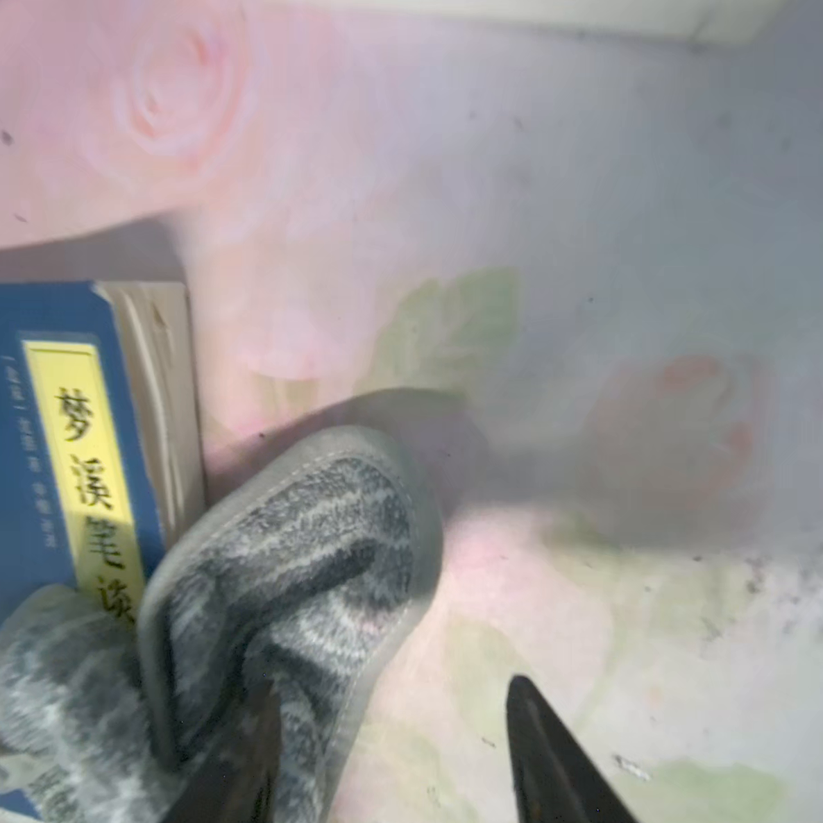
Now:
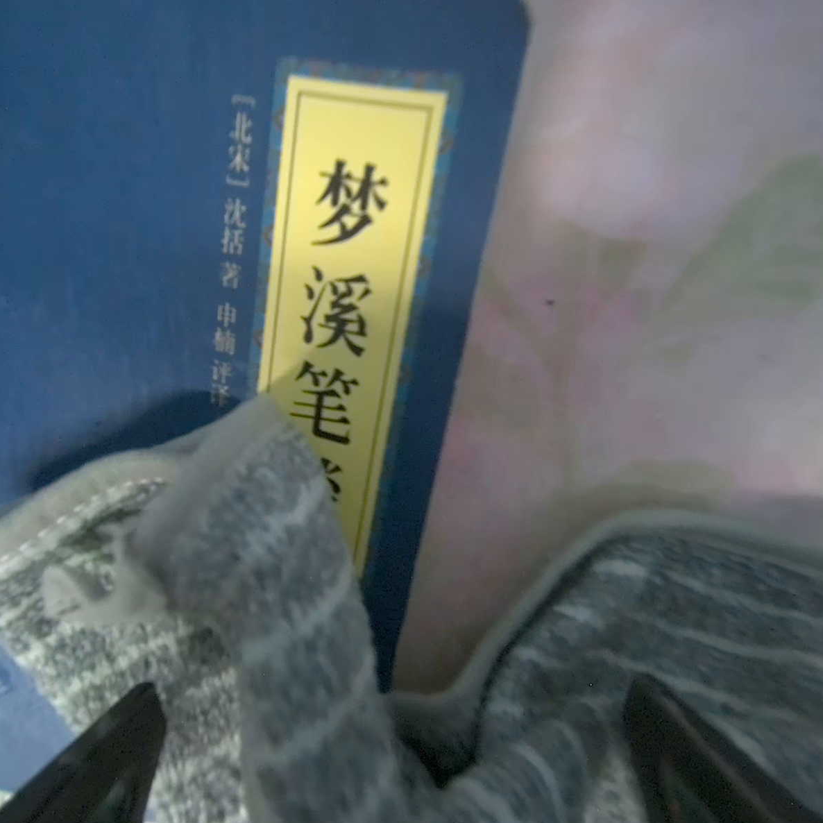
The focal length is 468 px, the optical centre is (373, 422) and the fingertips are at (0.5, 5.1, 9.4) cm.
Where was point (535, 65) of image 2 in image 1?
[195, 269]
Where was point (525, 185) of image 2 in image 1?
[220, 353]
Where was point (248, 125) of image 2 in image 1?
[13, 373]
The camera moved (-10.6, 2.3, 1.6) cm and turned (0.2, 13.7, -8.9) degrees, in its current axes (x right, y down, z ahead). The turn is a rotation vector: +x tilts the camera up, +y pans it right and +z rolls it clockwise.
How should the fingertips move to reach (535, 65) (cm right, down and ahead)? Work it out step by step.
Same point in image 1: (195, 269)
Lens distortion: small
With the camera's turn undone = (195, 269) rotated by (-0.2, -13.7, 8.9) degrees = (83, 213)
Shift in x = 83 - 535 = -452 px
Pixels from centre = 83 - 373 = -290 px
Depth = (focal length * move right - pixels from centre * move ahead) / shift = (468 * (-10.6) - (-290) * 1.6) / (-452) = (-4960.8 - (-464)) / (-452) = -4496.8 / (-452) = 9.9 cm
Right of the camera ≈ 3.4 cm
Down from the camera ≈ -7.1 cm
Offset = (right, down, depth) - fingertips = (3.4, -7.1, 9.9) - (0.5, 5.1, 9.4) = (2.9, -12.2, 0.5) cm
Between the fingers? no
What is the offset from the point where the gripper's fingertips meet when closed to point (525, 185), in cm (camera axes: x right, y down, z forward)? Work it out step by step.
Same point in image 1: (220, 353)
Lens distortion: small
With the camera's turn undone = (220, 353) rotated by (-0.2, -13.7, 8.9) degrees = (98, 312)
Shift in x = 98 - 525 = -427 px
Pixels from centre = 98 - 373 = -275 px
Depth = (focal length * move right - pixels from centre * move ahead) / shift = (468 * (-10.6) - (-275) * 1.6) / (-427) = (-4960.8 - (-440)) / (-427) = -4520.8 / (-427) = 10.6 cm
Right of the camera ≈ 3.4 cm
Down from the camera ≈ -5.0 cm
Offset = (right, down, depth) - fingertips = (3.4, -5.0, 10.6) - (0.5, 5.1, 9.4) = (2.9, -10.1, 1.2) cm
Between the fingers? no
